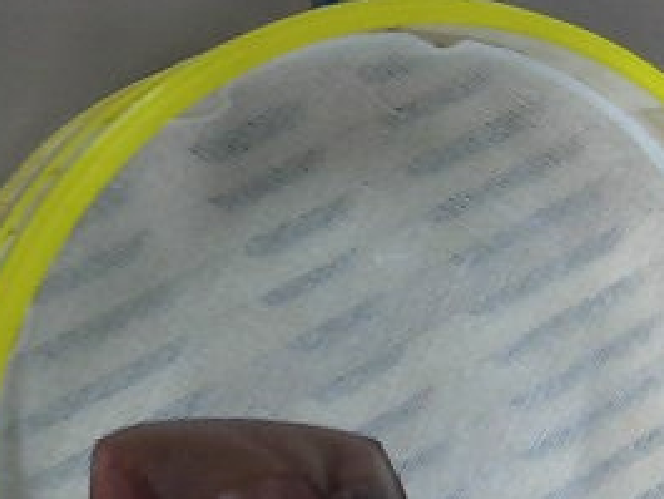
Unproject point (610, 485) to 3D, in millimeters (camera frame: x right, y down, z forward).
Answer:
(76, 65, 340)

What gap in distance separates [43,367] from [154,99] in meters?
0.083

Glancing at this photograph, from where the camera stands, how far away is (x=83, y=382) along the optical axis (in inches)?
11.63

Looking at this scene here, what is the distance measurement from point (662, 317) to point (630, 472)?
44mm

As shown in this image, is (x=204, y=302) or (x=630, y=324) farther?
(x=630, y=324)

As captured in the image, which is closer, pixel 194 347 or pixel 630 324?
pixel 194 347

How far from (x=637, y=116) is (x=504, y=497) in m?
0.109

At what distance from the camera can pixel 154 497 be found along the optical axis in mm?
164

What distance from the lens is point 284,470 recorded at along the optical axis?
0.163 meters

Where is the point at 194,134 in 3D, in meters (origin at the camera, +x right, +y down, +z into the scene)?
(-0.035, -0.030, 0.297)

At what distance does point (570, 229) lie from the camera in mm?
335

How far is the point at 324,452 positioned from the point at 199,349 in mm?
136

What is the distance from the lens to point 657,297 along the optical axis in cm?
33.9

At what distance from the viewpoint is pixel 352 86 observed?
305mm

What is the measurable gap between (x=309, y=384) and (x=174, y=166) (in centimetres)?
6.9

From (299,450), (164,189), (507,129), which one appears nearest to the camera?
(299,450)

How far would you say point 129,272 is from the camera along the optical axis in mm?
299

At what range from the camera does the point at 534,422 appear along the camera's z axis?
0.337 metres

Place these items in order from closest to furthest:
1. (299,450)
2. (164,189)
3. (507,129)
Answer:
(299,450) < (164,189) < (507,129)

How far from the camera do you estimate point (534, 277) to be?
33.5cm

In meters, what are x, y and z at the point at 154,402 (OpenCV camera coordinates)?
(-0.046, 0.040, 0.301)

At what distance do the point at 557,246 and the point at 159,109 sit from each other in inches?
5.31

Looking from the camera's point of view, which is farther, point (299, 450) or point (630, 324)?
point (630, 324)
